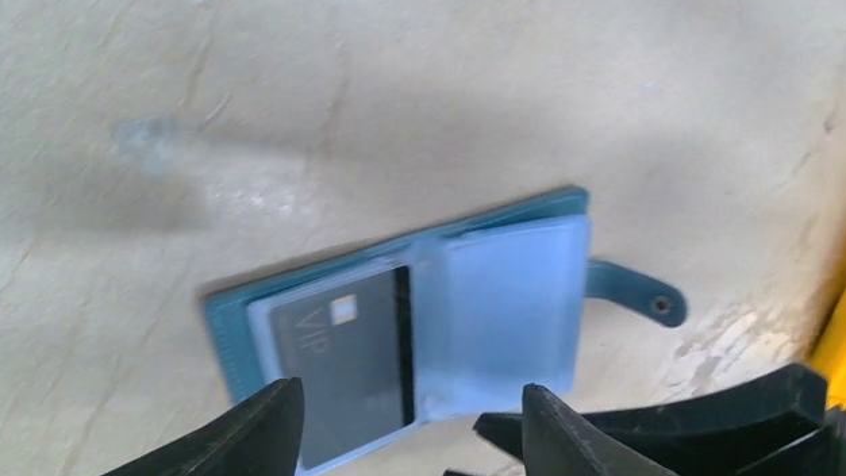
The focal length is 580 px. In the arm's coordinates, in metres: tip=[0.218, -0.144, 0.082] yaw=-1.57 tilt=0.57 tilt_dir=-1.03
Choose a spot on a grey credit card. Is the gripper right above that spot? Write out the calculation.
Grey credit card: pixel (342, 329)
Spot straight below the gripper: (316, 270)
Error right in the picture: about 0.006 m
Error up in the picture: about -0.025 m
Picture right, in the arm's axes = (cos(yaw), sin(yaw)) = (cos(-1.57), sin(-1.57)) = (0.001, -1.000)
Picture up, in the arm's axes = (-sin(yaw), cos(yaw)) = (1.000, 0.001)
Move = error right * picture right + error up * picture up = 0.006 * (0.001, -1.000) + (-0.025) * (1.000, 0.001) = (-0.025, -0.006) m
Target = tip + move = (0.218, -0.144) + (-0.025, -0.006) = (0.193, -0.150) m
Length of the move = sqrt((-0.025)^2 + (-0.006)^2) = 0.026 m
Lined up (within 0.02 m)? 0.026 >= 0.02, so no
